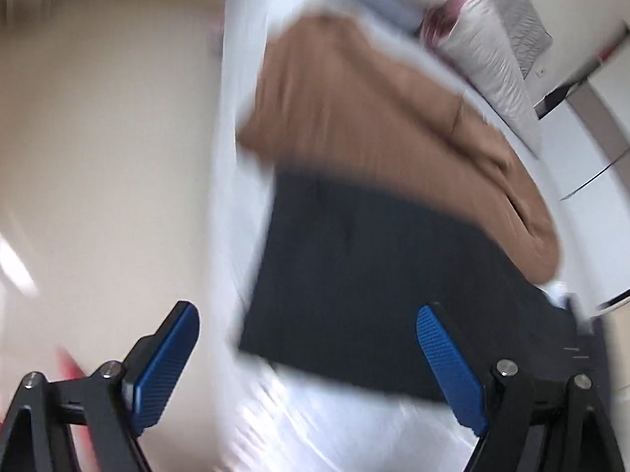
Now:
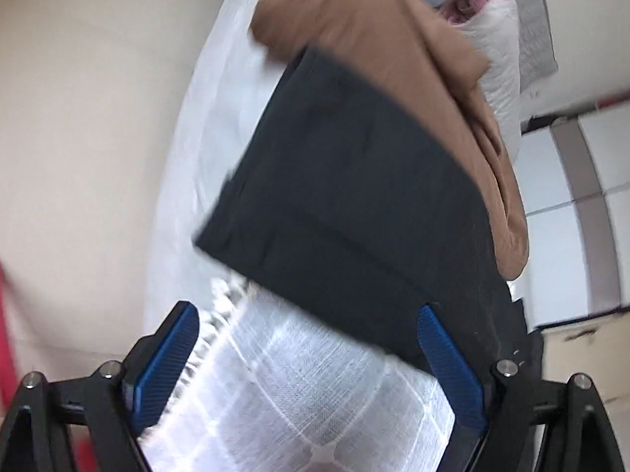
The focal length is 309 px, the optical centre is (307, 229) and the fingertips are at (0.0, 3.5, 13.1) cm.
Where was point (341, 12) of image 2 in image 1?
[308, 109]
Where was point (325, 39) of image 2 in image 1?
[300, 145]
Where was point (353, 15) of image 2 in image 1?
[320, 108]
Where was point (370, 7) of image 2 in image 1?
[334, 90]
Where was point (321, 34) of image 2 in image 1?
[295, 140]
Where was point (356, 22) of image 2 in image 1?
[324, 114]
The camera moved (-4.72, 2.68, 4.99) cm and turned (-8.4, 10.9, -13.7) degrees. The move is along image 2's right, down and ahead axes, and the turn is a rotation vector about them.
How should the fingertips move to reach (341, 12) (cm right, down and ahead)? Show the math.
Same point in image 1: (308, 109)
Lens distortion: too large to triangulate
Depth by eye ≈ 17.5 cm
Right of the camera ≈ 2.3 cm
Down from the camera ≈ -15.1 cm
From the fingertips = (right, down, depth) - fingertips = (2.3, -15.1, 17.5) - (0.0, 3.5, 13.1) = (2.3, -18.6, 4.4) cm
Between the fingers? no
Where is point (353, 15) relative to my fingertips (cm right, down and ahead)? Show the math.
Same point in image 1: (320, 108)
Lens distortion: too large to triangulate
Depth by eye ≈ 18.0 cm
Right of the camera ≈ 3.3 cm
Down from the camera ≈ -15.3 cm
From the fingertips = (right, down, depth) - fingertips = (3.3, -15.3, 18.0) - (0.0, 3.5, 13.1) = (3.3, -18.8, 4.9) cm
Between the fingers? no
